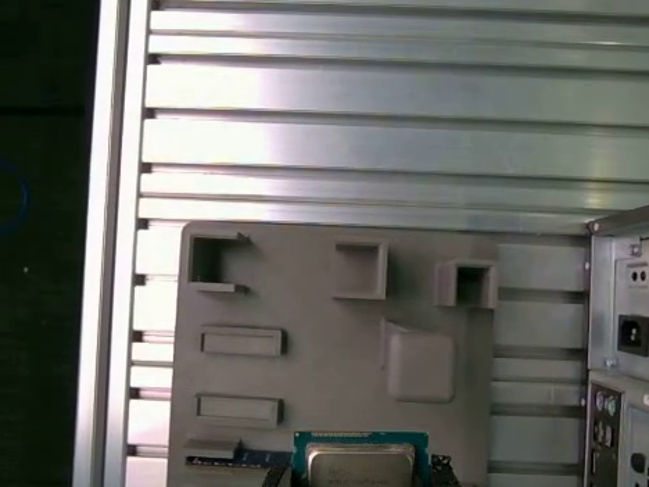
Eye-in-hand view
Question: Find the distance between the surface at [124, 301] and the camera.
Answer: 0.384 meters

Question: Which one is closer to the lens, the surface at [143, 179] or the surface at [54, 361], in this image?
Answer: the surface at [143, 179]

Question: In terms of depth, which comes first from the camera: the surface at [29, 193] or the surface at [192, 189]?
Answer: the surface at [192, 189]

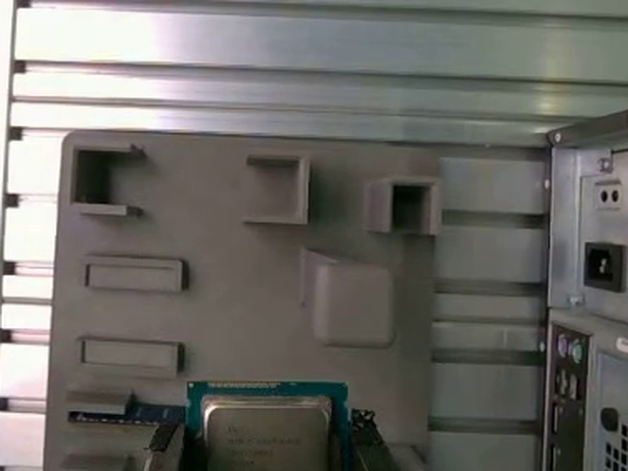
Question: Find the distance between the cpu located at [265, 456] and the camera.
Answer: 0.148 meters

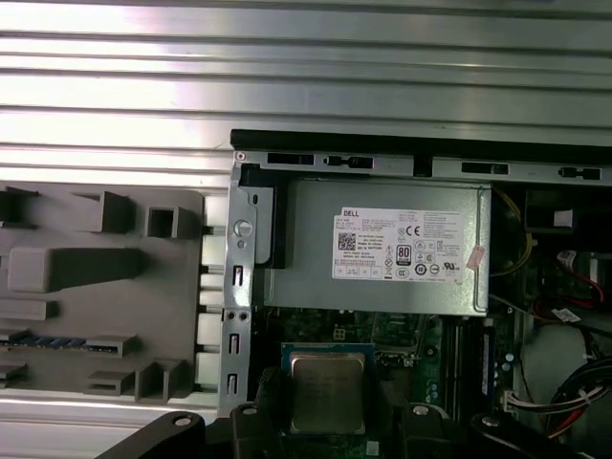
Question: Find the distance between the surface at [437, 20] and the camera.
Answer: 0.391 meters

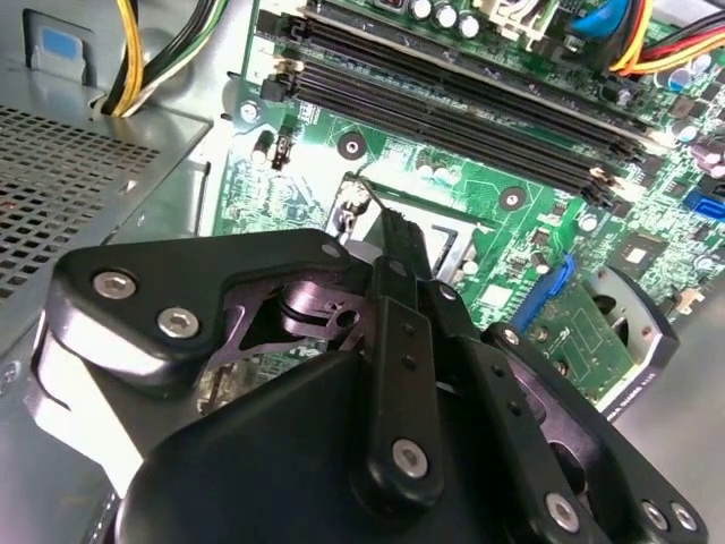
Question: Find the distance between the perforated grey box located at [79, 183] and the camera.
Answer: 0.126 meters

